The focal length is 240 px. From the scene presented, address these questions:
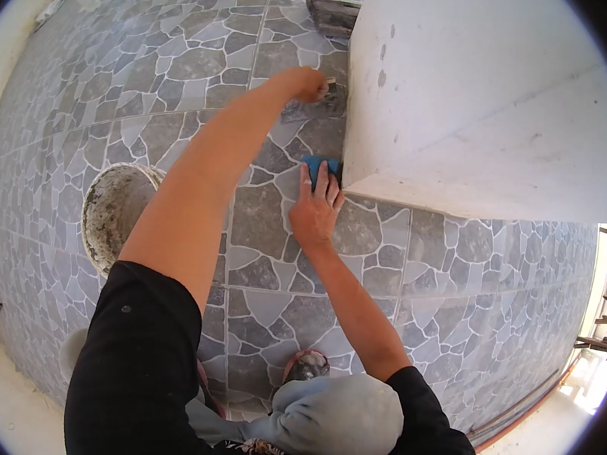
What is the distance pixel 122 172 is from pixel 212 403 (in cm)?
56.3

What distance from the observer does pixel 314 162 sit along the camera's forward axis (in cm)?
45.6

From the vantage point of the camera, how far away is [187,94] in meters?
0.458

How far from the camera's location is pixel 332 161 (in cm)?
46.1

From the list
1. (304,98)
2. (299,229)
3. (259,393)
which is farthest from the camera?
(259,393)

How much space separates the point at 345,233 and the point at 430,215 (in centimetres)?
22.7

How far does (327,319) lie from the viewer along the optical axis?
1.653 ft

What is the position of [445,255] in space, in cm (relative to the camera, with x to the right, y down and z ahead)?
(36.6, 7.1, 52.1)

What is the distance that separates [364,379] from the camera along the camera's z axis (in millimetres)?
228

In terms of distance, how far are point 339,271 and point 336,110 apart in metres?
0.352

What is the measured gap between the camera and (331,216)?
1.518 ft

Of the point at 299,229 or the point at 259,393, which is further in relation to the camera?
the point at 259,393

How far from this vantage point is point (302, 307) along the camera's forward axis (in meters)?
0.499

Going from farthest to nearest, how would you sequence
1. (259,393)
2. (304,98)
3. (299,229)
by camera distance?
(259,393) > (299,229) > (304,98)

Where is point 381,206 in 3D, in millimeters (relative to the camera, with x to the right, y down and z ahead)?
(175, -46, 503)

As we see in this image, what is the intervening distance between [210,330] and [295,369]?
22.1cm

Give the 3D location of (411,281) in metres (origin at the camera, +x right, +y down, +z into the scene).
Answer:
(0.263, 0.130, 0.515)

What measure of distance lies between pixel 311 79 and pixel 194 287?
0.372 m

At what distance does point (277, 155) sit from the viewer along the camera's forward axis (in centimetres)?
48.7

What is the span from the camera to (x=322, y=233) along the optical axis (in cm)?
45.5

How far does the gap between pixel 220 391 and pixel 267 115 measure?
2.160 feet
